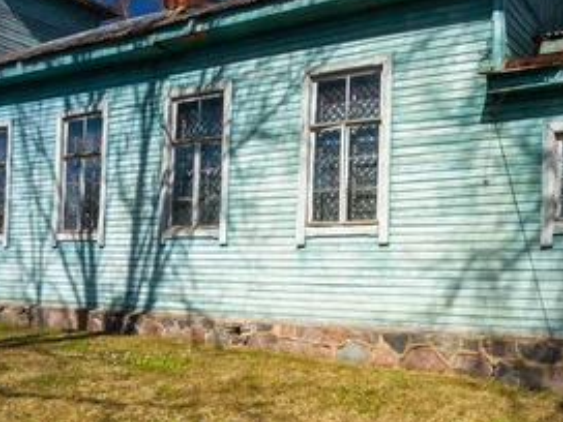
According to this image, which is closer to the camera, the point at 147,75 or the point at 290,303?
the point at 290,303

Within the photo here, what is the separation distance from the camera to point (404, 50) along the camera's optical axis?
788 cm

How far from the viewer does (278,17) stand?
29.1ft

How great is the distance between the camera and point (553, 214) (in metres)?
6.58

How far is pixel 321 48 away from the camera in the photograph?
28.8ft

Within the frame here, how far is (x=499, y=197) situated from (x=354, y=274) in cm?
221

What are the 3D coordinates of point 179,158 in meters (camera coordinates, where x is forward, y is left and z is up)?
(10.53, 1.60, 0.88)

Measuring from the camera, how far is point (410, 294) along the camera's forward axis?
7.66 m

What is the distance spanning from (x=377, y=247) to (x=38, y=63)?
7.64 metres

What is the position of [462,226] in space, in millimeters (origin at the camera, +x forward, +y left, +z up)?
(7263, -2185, -193)

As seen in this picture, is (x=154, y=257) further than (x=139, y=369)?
Yes

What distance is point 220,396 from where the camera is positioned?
670cm

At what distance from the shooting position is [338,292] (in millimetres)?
8354

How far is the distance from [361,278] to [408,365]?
1.26 meters

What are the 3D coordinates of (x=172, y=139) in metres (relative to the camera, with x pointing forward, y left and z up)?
(10.56, 1.71, 1.18)

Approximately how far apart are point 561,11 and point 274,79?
4924 millimetres

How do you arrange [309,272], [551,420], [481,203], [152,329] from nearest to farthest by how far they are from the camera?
[551,420] → [481,203] → [309,272] → [152,329]

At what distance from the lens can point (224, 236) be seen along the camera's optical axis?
9638 millimetres

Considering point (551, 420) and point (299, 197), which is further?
point (299, 197)

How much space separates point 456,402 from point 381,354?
5.79 ft

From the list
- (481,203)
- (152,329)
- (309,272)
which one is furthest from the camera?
(152,329)

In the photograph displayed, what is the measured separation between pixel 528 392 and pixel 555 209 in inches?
78.7

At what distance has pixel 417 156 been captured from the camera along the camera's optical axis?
303 inches
